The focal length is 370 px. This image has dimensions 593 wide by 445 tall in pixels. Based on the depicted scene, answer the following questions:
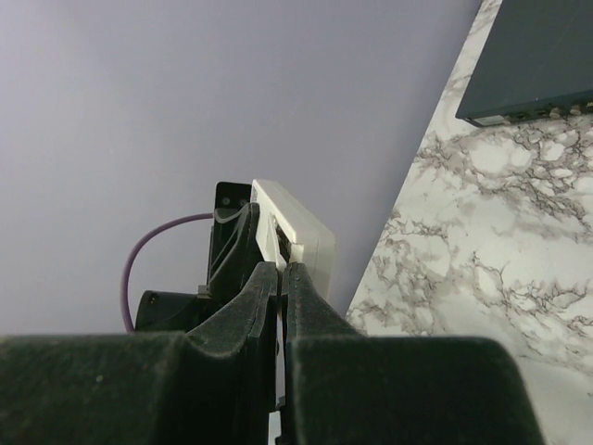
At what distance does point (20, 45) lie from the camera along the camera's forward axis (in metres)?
0.55

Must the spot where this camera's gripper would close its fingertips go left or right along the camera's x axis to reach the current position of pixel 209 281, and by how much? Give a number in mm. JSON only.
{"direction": "left", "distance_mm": 61}

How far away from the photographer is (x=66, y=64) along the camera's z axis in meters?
0.57

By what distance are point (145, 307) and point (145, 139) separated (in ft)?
1.24

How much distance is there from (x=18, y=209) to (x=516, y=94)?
0.76m

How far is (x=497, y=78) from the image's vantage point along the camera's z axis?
47.0cm

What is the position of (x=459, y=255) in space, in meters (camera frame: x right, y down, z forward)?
(0.217, 0.042, 0.491)

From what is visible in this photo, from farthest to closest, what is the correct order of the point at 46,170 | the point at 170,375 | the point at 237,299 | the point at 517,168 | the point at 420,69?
the point at 420,69, the point at 46,170, the point at 517,168, the point at 237,299, the point at 170,375

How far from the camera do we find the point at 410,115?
0.72 metres

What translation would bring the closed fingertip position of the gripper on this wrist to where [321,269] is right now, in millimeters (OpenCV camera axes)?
(16, -1, 3)

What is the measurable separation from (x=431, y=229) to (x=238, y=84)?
41.0cm

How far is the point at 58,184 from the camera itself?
2.000 feet

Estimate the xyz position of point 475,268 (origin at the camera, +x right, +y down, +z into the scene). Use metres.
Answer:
(0.223, 0.055, 0.455)

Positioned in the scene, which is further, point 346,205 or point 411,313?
point 346,205

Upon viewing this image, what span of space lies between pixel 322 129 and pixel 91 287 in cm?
51.9

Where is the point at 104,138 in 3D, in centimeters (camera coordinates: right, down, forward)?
(-32.9, -14.5, 60.9)

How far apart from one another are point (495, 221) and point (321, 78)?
399mm

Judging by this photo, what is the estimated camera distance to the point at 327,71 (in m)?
0.67

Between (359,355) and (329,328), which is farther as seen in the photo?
(329,328)

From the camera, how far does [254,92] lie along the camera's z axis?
64.9 cm

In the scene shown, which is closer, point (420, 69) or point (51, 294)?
point (51, 294)

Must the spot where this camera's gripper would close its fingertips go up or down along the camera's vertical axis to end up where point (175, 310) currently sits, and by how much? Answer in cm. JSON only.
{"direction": "down", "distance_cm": 6.2}

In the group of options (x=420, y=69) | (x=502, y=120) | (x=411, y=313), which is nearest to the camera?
(x=502, y=120)

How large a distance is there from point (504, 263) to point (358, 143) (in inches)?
14.76

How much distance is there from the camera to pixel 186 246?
2.208 feet

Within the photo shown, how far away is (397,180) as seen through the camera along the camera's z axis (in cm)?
74.0

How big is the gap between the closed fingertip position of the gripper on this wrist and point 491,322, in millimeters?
352
